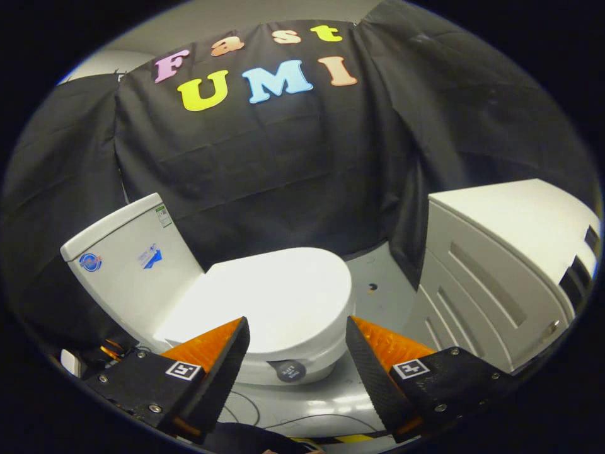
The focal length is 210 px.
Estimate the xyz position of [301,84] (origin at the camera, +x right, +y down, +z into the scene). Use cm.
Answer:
(-0.5, -87.4, 85.1)

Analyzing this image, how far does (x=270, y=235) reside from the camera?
113.0cm

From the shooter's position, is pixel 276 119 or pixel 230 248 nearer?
pixel 276 119

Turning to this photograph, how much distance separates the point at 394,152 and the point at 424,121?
270mm

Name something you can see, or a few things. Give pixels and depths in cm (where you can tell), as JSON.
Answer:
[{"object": "white cabinet", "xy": [498, 271]}, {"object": "toilet lid", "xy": [277, 297]}, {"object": "cistern", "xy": [128, 264], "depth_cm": 32.5}]

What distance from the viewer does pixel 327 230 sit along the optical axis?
1131 mm

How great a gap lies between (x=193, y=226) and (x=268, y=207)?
0.463 meters

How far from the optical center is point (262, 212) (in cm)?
107.9

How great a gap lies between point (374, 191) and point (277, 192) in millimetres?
523

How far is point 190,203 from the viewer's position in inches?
40.95

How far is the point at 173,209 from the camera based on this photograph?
102.3 centimetres

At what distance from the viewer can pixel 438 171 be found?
2.345 ft

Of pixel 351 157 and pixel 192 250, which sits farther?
pixel 192 250

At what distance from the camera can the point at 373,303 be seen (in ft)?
2.268

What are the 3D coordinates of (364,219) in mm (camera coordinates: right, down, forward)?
(349, -53, 1127)

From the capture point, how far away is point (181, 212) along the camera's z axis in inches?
41.04

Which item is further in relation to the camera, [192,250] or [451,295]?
[192,250]

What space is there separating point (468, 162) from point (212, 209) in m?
1.248
